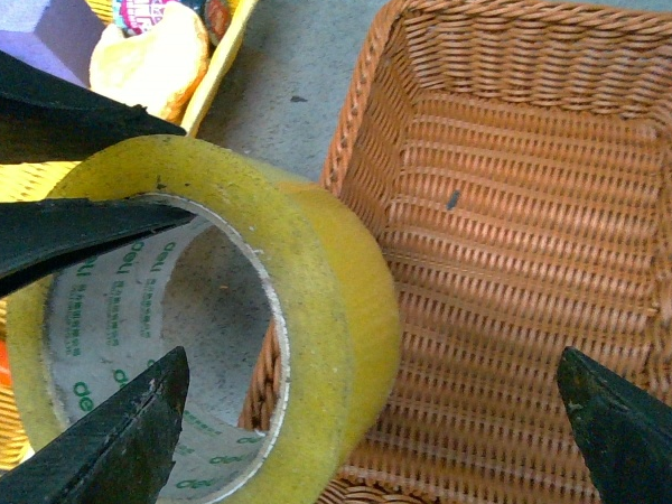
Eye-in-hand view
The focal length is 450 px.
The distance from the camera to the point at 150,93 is 11.8 inches.
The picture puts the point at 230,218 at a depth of 4.1 inches.
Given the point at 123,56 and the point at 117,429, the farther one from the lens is the point at 123,56.
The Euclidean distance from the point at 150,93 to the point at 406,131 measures 7.0 inches.
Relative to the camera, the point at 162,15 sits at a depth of 12.8 inches.
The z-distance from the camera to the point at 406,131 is 12.5 inches.
